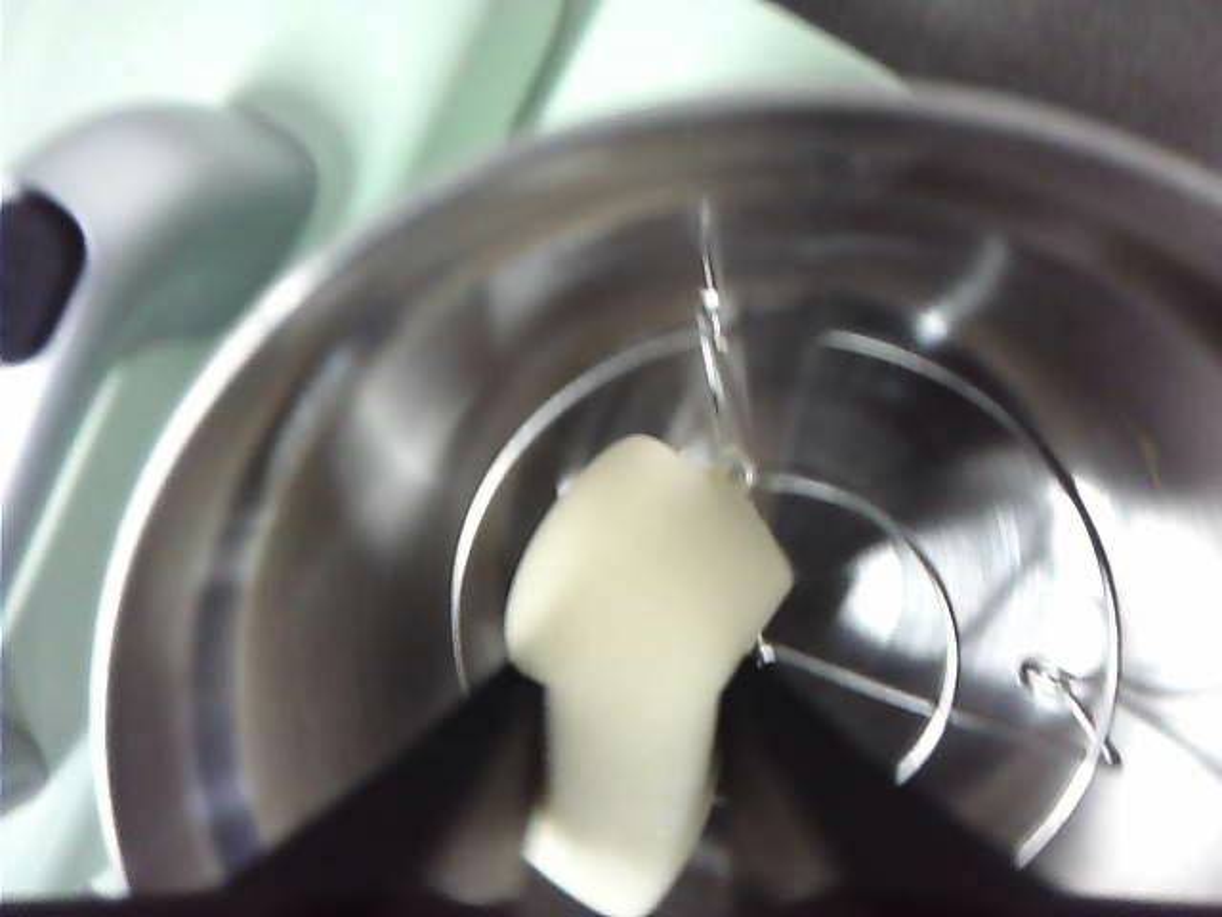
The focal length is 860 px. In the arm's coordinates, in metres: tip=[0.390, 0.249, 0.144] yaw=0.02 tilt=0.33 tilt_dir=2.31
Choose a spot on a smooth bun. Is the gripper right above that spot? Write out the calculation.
Smooth bun: pixel (640, 639)
Where the gripper would land: (633, 662)
Gap right in the picture ≈ 0.005 m
Gap up in the picture ≈ 0.011 m
Picture right, in the arm's axes = (cos(yaw), sin(yaw)) = (cos(0.02), sin(0.02)) = (1.000, 0.020)
Picture up, in the arm's axes = (-sin(yaw), cos(yaw)) = (-0.020, 1.000)
Move = gap right × picture right + gap up × picture up = 0.005 × (1.000, 0.020) + 0.011 × (-0.020, 1.000) = (0.005, 0.011) m
Goal = tip + move = (0.390, 0.249) + (0.005, 0.011) = (0.395, 0.260) m
Distance to move = √(0.005² + 0.011²) = 0.012 m
Lined up (within 0.02 m)? 0.012 < 0.02, so yes
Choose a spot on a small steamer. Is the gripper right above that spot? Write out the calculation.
Small steamer: pixel (251, 631)
Where the gripper would land: (633, 662)
Gap right in the picture ≈ -0.051 m
Gap up in the picture ≈ 0.005 m
Picture right, in the arm's axes = (cos(yaw), sin(yaw)) = (cos(0.02), sin(0.02)) = (1.000, 0.020)
Picture up, in the arm's axes = (-sin(yaw), cos(yaw)) = (-0.020, 1.000)
Move = gap right × picture right + gap up × picture up = -0.051 × (1.000, 0.020) + 0.005 × (-0.020, 1.000) = (-0.051, 0.004) m
Goal = tip + move = (0.390, 0.249) + (-0.051, 0.004) = (0.339, 0.253) m
Distance to move = √((-0.051)² + 0.004²) = 0.051 m
Lined up (within 0.02 m)? 0.051 ≥ 0.02, so no
